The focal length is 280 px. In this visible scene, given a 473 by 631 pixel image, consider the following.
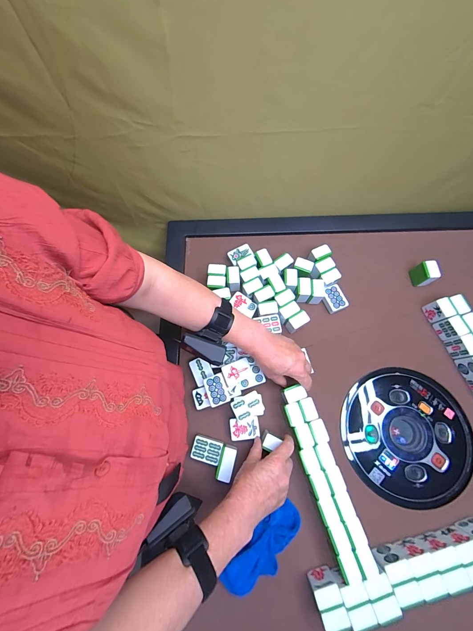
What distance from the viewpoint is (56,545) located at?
0.21m

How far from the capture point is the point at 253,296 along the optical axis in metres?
0.56

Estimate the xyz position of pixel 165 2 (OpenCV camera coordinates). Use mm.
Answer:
(-79, -348, 286)

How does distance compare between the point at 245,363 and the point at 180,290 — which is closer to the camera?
the point at 180,290

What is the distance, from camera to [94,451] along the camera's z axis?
0.24 meters

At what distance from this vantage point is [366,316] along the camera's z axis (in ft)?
1.93

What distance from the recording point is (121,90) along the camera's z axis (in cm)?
36.5

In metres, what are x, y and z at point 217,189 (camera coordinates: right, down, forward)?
(-0.040, -0.261, 0.554)

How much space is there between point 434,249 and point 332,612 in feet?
2.26

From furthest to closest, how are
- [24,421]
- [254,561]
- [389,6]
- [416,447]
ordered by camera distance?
[416,447] > [254,561] > [389,6] > [24,421]

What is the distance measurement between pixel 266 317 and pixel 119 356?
32.8 cm

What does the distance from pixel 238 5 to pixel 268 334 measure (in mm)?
430

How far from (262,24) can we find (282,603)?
0.84 m

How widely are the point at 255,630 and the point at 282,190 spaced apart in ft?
2.56

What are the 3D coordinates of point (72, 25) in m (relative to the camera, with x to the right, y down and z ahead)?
(-0.189, -0.337, 0.296)

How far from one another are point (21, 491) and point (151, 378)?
0.14 metres

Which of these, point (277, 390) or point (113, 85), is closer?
point (113, 85)

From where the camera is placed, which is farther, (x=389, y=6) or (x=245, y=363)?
(x=245, y=363)

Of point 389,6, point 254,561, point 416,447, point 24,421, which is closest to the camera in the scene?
point 24,421

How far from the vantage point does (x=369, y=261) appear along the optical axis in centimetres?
62.1

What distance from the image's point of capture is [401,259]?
627mm

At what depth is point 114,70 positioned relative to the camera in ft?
1.11

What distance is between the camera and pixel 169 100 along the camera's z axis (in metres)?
0.38
